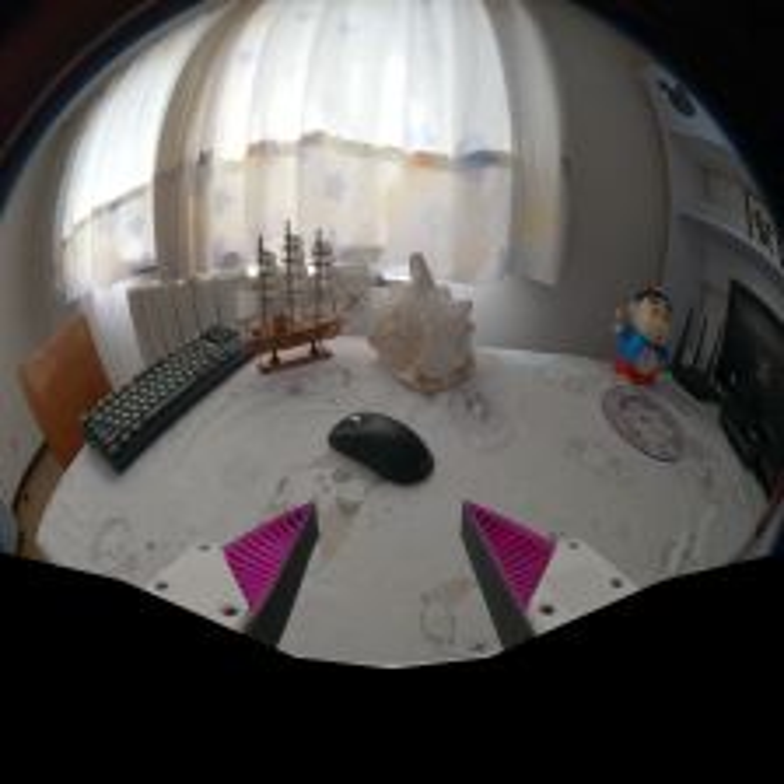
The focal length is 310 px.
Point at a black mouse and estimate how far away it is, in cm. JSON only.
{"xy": [383, 446], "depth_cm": 31.9}
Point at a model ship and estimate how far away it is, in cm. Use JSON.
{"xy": [299, 295], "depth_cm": 44.1}
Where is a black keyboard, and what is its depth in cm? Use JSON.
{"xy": [166, 393], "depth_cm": 34.7}
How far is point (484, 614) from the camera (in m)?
0.19
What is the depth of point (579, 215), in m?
0.62
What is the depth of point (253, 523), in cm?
24.9
